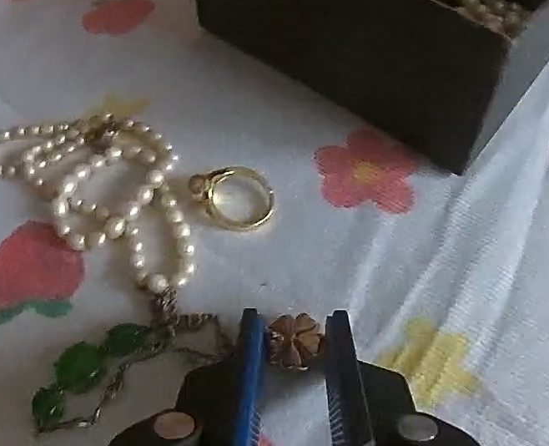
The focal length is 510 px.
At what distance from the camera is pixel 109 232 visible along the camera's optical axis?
14.5 cm

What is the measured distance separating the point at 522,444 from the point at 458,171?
0.290 ft

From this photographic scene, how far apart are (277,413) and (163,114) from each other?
11.2 centimetres

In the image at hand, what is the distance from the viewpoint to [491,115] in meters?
0.143

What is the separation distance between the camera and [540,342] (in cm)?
12.8

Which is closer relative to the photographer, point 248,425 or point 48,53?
point 248,425

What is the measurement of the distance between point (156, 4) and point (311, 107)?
4.00 inches

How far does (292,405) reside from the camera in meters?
0.121

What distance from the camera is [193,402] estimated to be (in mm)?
89

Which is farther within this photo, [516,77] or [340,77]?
[340,77]

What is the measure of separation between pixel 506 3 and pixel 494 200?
11.6 cm

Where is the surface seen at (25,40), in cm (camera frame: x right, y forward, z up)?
(-11.8, 21.1, 8.4)

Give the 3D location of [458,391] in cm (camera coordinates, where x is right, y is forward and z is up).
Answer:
(4.7, 12.2, -4.4)

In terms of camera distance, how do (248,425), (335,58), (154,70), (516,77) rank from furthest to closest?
(154,70), (335,58), (516,77), (248,425)

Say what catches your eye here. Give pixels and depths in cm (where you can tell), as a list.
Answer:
- green-bead chain (85, 373)
- small brown flower brooch (295, 342): 12.5 cm
- gold ring (244, 198)
- pearl necklace (98, 181)
- black open box (381, 39): 14.6 cm

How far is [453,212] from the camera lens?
154 mm

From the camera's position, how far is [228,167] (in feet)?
0.540

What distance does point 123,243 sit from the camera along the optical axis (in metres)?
0.148
